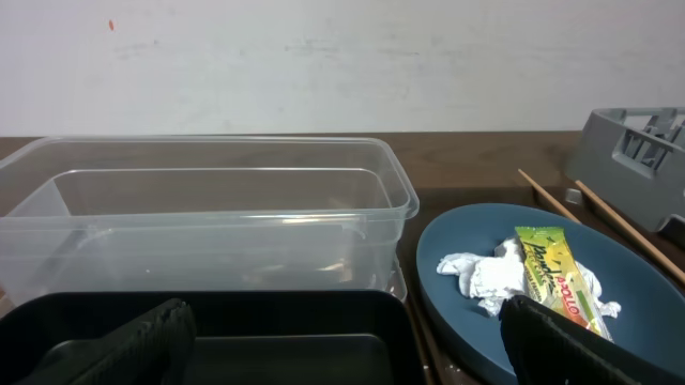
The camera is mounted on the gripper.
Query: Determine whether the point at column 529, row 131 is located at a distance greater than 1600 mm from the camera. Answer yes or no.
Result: No.
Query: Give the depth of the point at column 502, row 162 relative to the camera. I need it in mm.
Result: 559 mm.
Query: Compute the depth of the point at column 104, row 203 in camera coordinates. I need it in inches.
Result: 13.7 in.
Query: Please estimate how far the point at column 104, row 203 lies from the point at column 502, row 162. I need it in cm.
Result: 54.3 cm.
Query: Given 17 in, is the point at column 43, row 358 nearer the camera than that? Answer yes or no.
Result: Yes.
